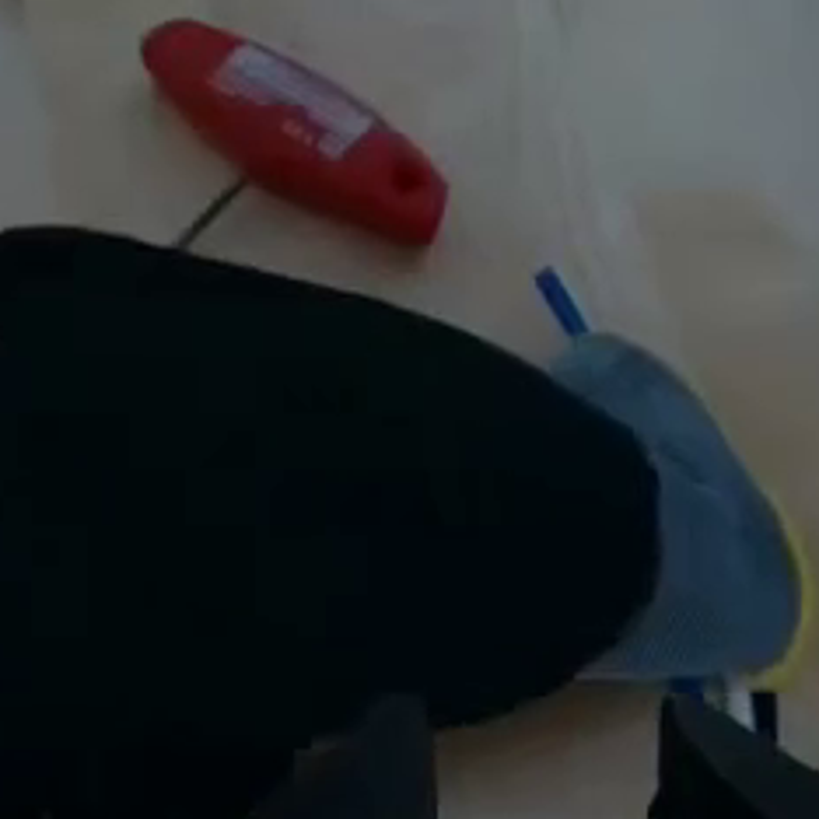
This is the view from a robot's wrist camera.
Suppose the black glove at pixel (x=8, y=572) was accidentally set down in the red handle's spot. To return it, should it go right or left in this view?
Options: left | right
left
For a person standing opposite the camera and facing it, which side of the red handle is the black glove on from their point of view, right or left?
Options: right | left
right
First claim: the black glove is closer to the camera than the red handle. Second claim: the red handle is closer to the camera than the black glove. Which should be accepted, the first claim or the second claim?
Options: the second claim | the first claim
the first claim
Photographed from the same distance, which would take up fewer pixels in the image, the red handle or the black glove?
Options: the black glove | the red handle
the red handle
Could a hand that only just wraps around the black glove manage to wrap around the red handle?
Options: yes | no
yes
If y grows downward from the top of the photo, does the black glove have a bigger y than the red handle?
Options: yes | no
yes
